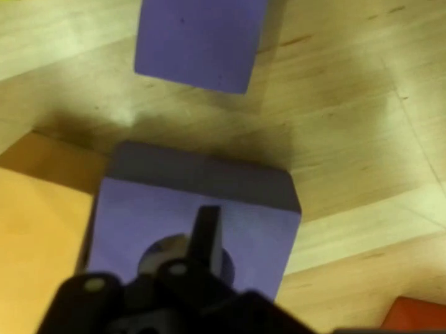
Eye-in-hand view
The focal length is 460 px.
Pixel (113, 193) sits 17.1 cm from the camera.
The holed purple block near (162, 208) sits 17.3 cm from the camera.
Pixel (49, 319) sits 9.7 cm from the camera.
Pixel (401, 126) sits 19.5 cm from the camera.
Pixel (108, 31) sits 18.2 cm from the camera.
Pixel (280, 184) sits 19.1 cm from the camera.
